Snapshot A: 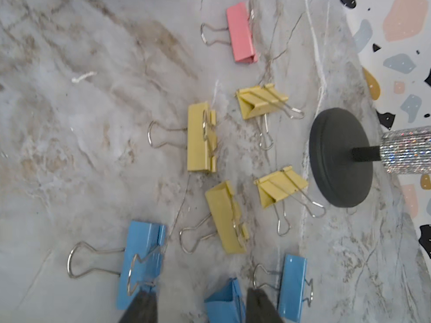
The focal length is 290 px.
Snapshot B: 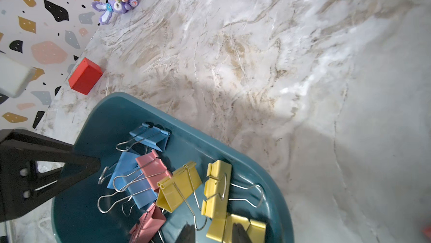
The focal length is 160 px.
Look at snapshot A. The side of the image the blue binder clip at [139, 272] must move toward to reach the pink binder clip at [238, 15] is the right.
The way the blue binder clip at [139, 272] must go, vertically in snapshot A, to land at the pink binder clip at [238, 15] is up.
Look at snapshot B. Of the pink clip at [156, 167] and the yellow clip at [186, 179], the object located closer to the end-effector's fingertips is the yellow clip.
